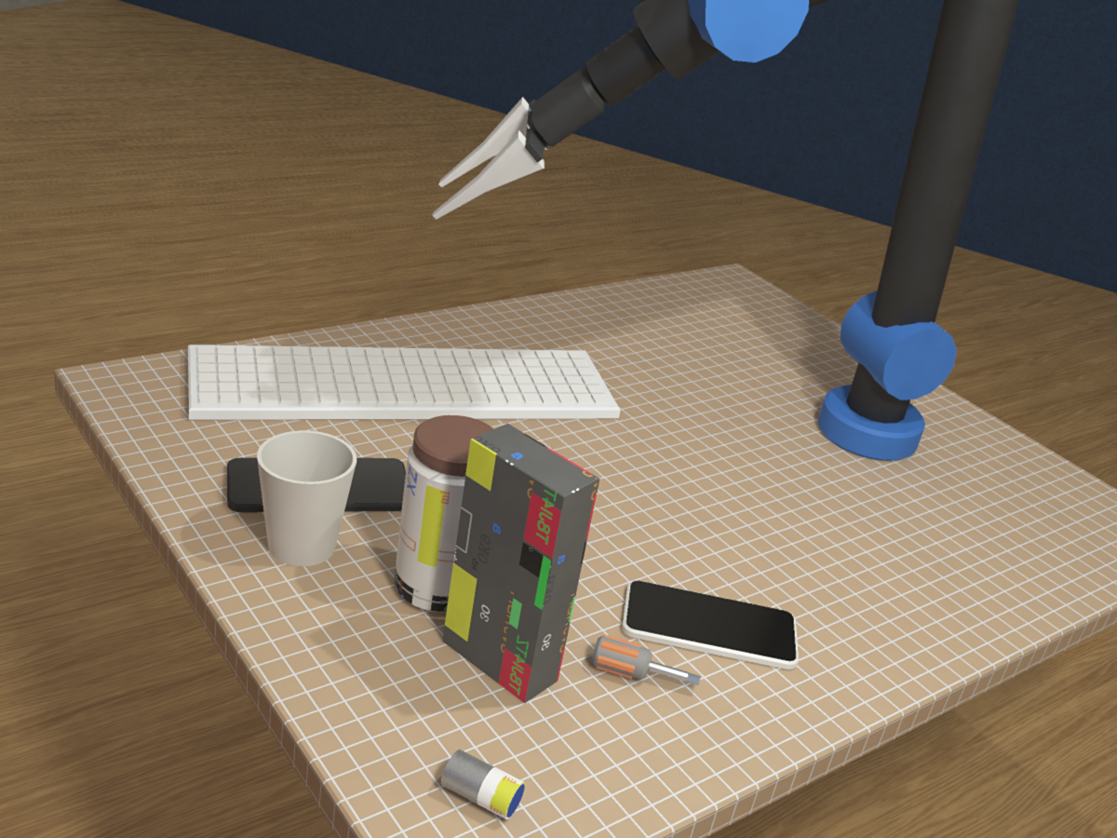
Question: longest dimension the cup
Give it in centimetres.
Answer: 11.0 centimeters.

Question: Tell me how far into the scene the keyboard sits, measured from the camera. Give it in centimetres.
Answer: 122.9 centimeters.

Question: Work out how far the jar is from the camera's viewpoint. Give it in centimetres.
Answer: 90.4 centimeters.

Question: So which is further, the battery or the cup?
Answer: The cup.

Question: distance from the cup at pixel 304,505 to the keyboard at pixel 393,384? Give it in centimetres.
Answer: 30.7 centimeters.

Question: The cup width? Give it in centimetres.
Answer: 6.5 centimeters.

